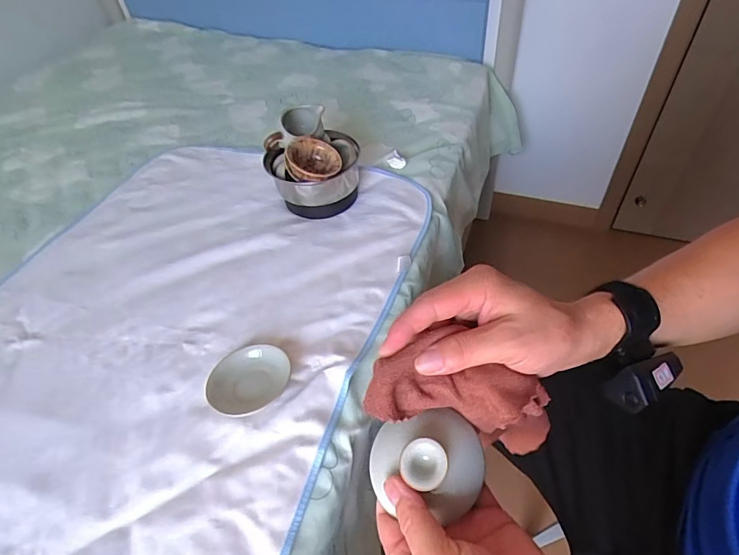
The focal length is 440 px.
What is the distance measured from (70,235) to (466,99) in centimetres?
88.1

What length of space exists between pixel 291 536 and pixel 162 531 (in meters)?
0.127

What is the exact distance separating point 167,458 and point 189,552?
0.340ft

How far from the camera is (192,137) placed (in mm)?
987

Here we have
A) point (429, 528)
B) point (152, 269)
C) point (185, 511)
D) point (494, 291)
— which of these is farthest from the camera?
point (152, 269)

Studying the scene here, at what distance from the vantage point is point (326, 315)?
62.6 centimetres

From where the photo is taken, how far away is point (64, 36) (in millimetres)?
1242

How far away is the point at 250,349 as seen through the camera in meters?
0.579

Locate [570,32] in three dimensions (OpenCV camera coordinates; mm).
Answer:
(568, -687, 1176)

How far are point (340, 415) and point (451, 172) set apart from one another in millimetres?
545

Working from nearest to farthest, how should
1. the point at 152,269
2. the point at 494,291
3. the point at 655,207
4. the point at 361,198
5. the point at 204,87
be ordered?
1. the point at 494,291
2. the point at 152,269
3. the point at 361,198
4. the point at 204,87
5. the point at 655,207

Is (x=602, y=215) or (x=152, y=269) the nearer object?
(x=152, y=269)

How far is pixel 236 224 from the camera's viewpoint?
0.783m

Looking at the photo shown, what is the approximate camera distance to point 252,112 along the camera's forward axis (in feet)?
3.401

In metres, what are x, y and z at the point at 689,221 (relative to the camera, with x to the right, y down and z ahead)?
(1.019, -0.177, 1.291)

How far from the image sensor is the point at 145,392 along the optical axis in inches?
22.51

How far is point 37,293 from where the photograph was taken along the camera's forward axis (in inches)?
27.59

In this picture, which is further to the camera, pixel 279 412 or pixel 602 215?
pixel 602 215

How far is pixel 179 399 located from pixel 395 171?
53.9cm

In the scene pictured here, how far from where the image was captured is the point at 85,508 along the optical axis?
1.594 feet

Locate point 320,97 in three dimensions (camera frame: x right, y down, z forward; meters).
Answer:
(-0.117, -0.449, 1.116)

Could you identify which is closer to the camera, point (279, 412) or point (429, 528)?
point (429, 528)

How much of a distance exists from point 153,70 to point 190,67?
0.091 m
